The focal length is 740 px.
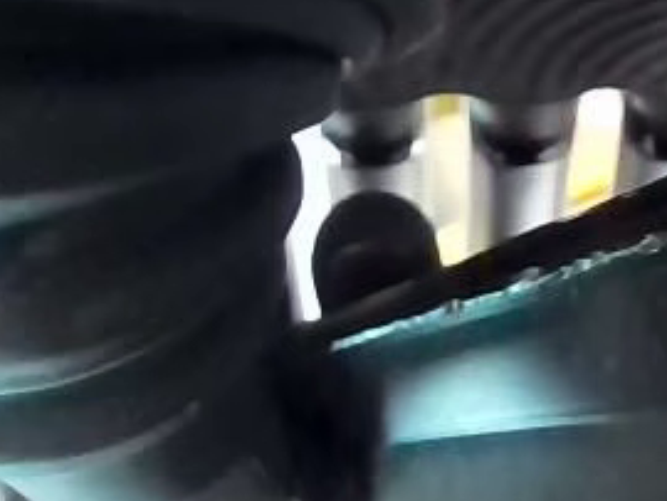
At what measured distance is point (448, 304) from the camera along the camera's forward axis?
0.081 meters

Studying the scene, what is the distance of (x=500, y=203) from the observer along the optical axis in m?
0.132

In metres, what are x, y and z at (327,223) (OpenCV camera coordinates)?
(-0.001, -0.004, 0.114)

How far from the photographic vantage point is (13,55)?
0.052m

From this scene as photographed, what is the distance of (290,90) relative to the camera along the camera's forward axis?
0.064 meters

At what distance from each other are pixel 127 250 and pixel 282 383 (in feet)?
0.125

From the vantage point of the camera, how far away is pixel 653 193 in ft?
0.214

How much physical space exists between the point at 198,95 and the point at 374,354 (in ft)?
0.137

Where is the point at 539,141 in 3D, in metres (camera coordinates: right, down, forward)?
(0.033, -0.017, 0.122)

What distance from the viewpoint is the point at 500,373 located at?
80mm

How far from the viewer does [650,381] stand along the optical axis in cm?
6.9

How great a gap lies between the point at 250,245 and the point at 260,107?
0.015 m

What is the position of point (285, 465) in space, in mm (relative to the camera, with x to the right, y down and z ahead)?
(-7, 29, 97)

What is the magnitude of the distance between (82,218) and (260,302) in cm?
2.5

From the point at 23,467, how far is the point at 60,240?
0.027 metres

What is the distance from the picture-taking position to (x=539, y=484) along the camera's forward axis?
8.0 cm

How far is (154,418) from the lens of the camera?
74mm
